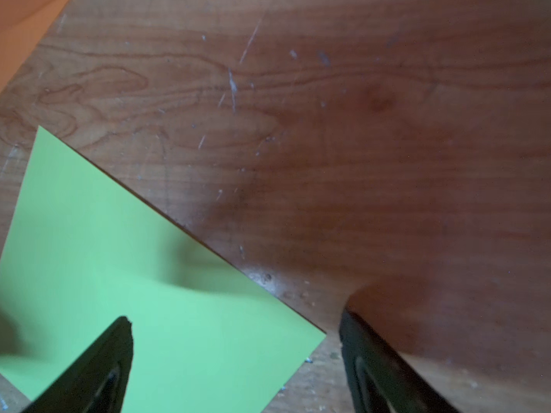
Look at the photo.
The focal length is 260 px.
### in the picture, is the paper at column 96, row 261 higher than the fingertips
Yep.

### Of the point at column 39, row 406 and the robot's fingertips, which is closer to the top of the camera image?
The robot's fingertips.

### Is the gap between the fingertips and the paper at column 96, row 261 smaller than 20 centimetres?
Yep.

